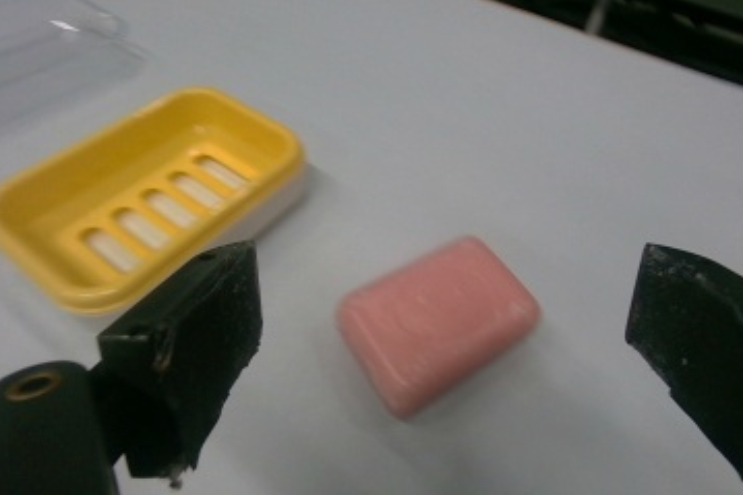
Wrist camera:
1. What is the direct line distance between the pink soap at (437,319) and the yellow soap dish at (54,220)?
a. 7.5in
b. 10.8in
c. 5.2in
a. 7.5in
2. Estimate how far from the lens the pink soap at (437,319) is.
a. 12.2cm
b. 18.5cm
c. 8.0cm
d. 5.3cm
b. 18.5cm
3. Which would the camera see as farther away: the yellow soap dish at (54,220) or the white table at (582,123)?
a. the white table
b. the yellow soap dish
a. the white table
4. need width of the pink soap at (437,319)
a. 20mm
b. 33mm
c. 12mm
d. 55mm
d. 55mm
